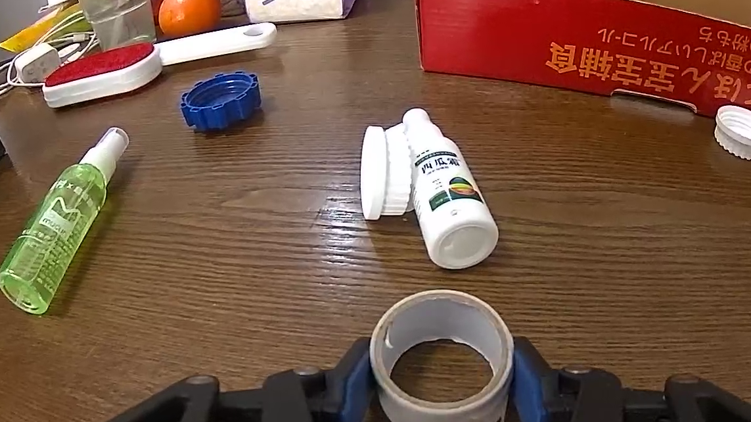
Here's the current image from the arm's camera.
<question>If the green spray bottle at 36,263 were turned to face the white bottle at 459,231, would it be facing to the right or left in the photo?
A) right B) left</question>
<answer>A</answer>
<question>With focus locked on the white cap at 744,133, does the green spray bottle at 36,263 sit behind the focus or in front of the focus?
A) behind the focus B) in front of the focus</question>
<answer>B</answer>
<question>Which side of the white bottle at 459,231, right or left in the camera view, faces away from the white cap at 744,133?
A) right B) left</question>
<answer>B</answer>
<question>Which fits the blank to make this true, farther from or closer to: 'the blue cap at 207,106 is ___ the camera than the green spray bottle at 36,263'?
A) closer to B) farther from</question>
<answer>B</answer>
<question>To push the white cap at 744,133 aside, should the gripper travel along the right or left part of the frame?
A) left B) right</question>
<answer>B</answer>
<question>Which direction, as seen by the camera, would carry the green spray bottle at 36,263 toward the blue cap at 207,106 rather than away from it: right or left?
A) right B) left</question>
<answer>A</answer>
